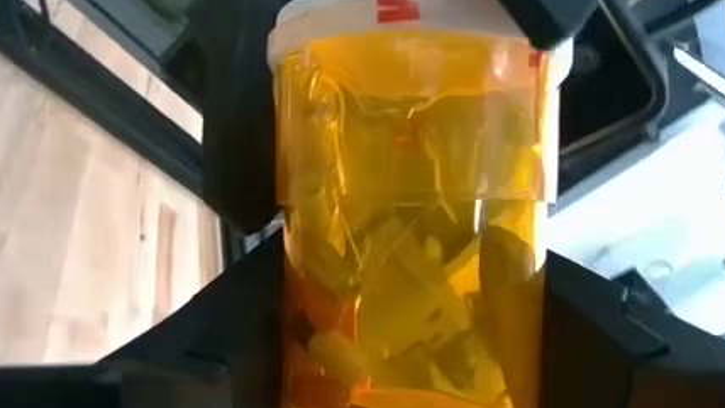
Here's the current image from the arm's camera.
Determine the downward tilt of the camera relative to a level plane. 14 deg
